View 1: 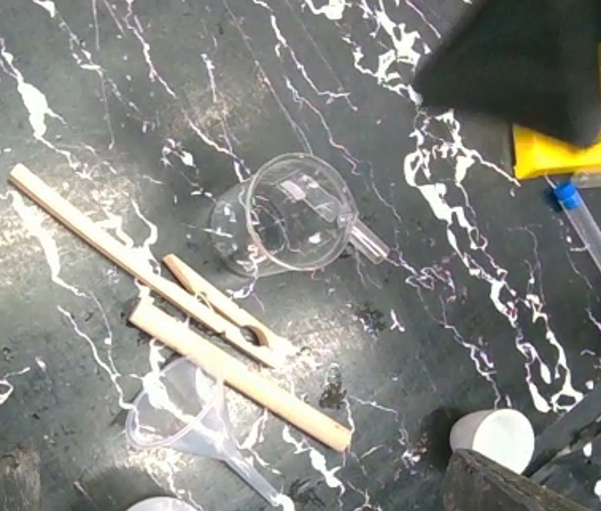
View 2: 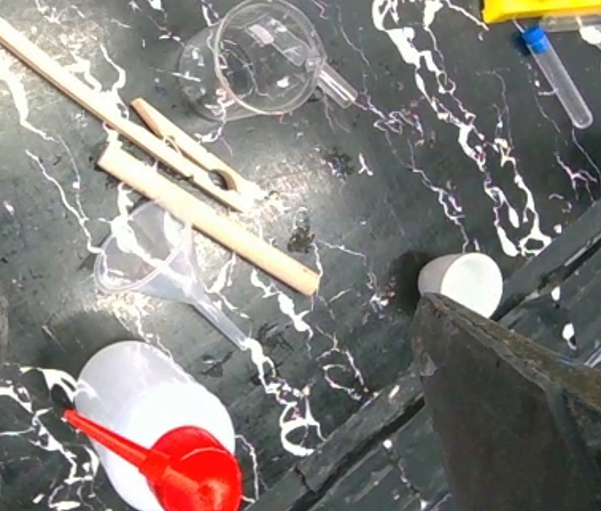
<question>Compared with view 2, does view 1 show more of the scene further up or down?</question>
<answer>up</answer>
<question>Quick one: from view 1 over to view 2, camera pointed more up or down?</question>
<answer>down</answer>
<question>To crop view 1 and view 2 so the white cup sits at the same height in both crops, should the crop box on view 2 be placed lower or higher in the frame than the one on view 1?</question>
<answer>higher</answer>
